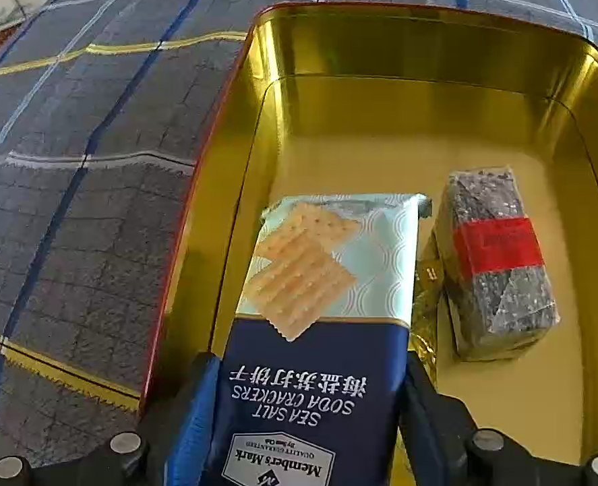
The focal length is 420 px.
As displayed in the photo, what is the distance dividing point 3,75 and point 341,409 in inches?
15.44

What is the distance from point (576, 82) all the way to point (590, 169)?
48 millimetres

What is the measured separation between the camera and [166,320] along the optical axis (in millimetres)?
110

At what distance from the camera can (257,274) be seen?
12.6 cm

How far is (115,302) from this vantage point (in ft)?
0.539

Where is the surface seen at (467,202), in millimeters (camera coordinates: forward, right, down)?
(130, 56, -14)

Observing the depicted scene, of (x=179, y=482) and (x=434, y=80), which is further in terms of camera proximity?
(x=434, y=80)

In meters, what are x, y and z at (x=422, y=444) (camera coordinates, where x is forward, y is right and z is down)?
(0.080, 0.027, 0.044)

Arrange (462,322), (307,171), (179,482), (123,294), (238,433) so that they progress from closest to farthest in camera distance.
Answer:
(179,482) < (238,433) < (462,322) < (123,294) < (307,171)

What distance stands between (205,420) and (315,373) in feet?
0.100

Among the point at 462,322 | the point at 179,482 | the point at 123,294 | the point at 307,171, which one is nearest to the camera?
the point at 179,482

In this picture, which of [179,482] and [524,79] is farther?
[524,79]

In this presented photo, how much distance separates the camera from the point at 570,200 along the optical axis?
0.168m

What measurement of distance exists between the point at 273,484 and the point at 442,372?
0.079 metres

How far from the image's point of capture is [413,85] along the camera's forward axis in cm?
20.7

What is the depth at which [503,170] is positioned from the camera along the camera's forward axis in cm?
13.4

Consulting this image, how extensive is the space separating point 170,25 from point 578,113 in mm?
280

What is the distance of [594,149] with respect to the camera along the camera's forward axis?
17.1cm

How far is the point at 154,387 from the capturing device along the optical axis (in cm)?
10.2

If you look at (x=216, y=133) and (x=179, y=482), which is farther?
(x=216, y=133)

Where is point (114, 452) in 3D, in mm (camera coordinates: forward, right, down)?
(70, -37, 42)

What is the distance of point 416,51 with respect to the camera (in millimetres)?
192

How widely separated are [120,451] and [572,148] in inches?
9.16
